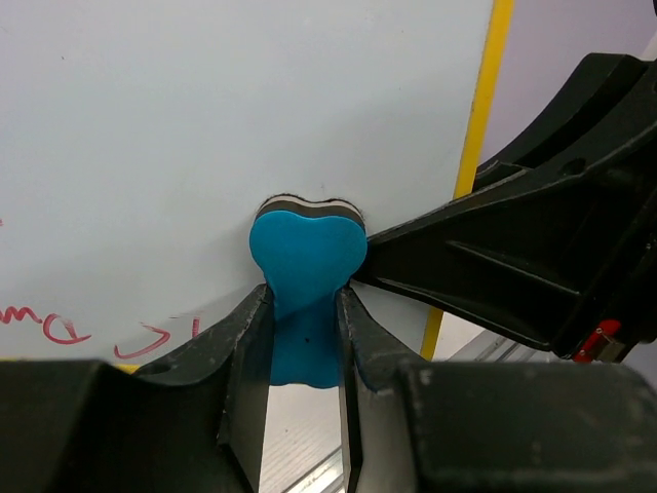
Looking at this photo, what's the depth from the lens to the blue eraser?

Its depth is about 130 mm.

